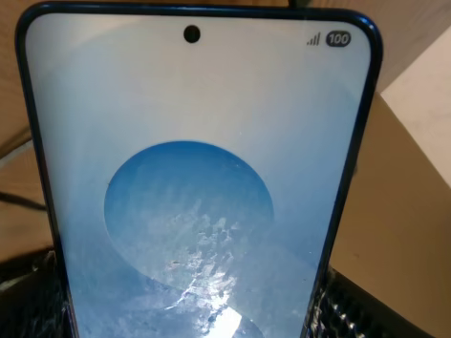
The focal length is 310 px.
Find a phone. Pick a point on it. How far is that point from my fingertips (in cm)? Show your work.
Where the fingertips would meet: pixel (190, 282), depth ~ 9.5 cm
Phone: pixel (198, 103), depth ~ 7.0 cm
Ahead = object depth - fingertip depth = 7.0 - 9.5 = -2.5 cm
Right of the fingertips ~ 0.2 cm
Down from the fingertips ~ -4.9 cm
Total distance = sqrt(ahead**2 + right**2 + down**2) = sqrt((-2.5)**2 + 0.2**2 + (-4.9)**2) = 5.5 cm
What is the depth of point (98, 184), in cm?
7.8
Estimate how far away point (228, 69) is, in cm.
6.7
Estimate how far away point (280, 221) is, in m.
0.08
